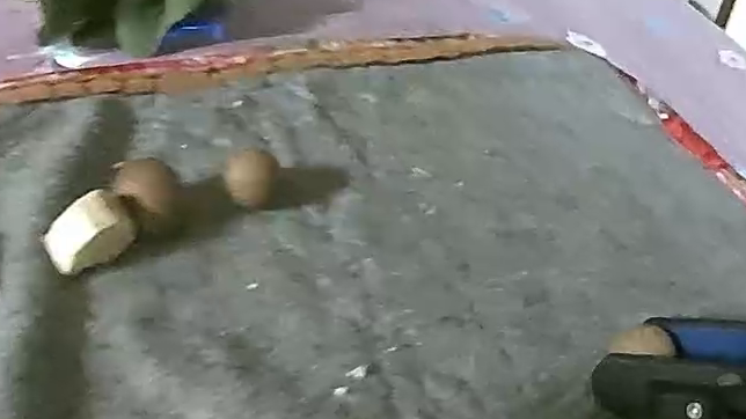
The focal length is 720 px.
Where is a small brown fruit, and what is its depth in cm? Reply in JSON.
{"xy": [148, 188], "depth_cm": 22.9}
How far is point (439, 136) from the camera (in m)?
0.30
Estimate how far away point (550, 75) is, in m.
0.34
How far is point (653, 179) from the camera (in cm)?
29.9
